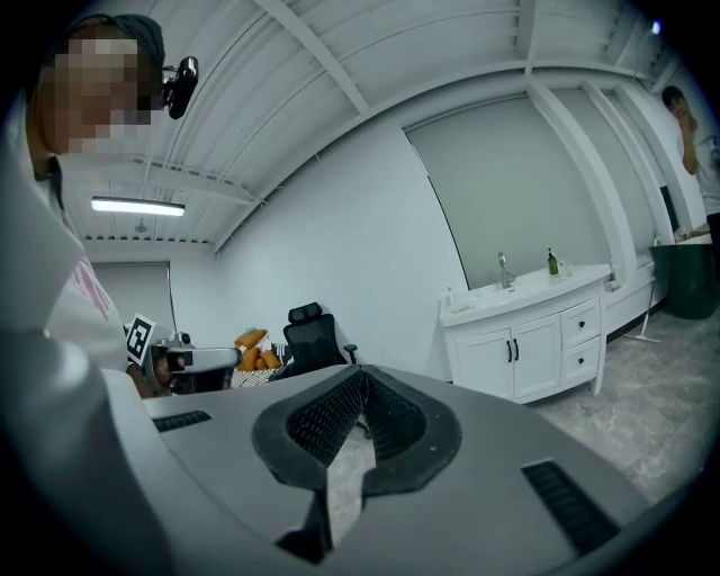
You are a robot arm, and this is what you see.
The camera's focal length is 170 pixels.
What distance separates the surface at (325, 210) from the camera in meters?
1.74
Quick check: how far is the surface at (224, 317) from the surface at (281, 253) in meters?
2.19
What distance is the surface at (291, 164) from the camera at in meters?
1.75
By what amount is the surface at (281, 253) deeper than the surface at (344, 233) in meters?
0.45
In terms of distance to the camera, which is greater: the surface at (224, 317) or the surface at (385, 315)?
surface at (224, 317)
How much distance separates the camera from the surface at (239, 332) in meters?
2.83
